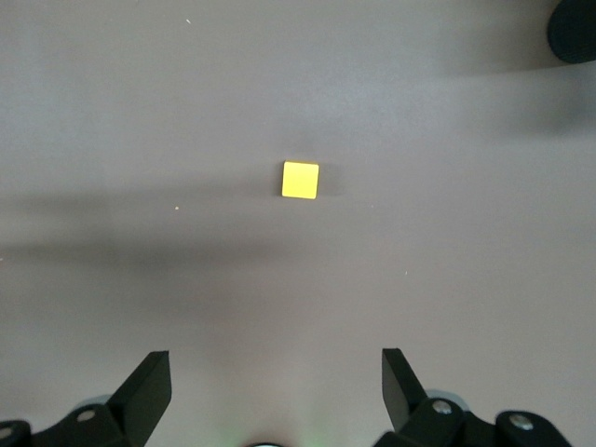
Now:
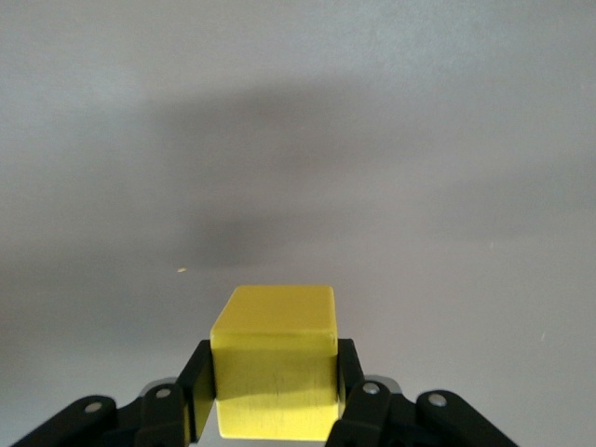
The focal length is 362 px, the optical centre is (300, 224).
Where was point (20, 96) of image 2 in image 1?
[97, 85]
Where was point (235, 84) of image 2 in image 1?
[230, 93]
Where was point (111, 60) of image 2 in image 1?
[159, 71]
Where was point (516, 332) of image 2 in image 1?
[391, 269]
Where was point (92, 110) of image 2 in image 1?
[141, 98]
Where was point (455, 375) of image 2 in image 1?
[354, 301]
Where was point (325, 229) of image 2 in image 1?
[275, 187]
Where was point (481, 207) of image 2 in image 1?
[367, 180]
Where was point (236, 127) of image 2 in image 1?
[227, 118]
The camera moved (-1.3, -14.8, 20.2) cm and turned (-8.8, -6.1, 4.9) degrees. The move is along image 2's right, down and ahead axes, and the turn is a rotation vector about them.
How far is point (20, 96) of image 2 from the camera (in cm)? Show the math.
Same point in image 1: (97, 85)
Lens distortion: small
With the camera's turn undone = (97, 85) rotated by (8.8, 6.1, -4.9) degrees = (120, 44)
Shift in x = 120 - 20 = 100 px
Pixels from centre = 120 - 300 = -180 px
Depth = (focal length · move right - pixels from centre · move ahead) / shift = (362 · (-1.3) - (-180) · 20.2) / 100 = (-470.6 - (-3636)) / 100 = 3165.4 / 100 = 31.7 cm
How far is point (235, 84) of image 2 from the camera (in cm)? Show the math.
Same point in image 1: (230, 93)
Lens distortion: small
With the camera's turn undone = (230, 93) rotated by (8.8, 6.1, -4.9) degrees = (252, 34)
Shift in y = 34 - 84 = -50 px
Pixels from centre = 34 - 224 = -190 px
Depth = (focal length · move down - pixels from centre · move ahead) / shift = (362 · (-14.8) - (-190) · 20.2) / (-50) = (-5357.6 - (-3838)) / (-50) = -1519.6 / (-50) = 30.4 cm
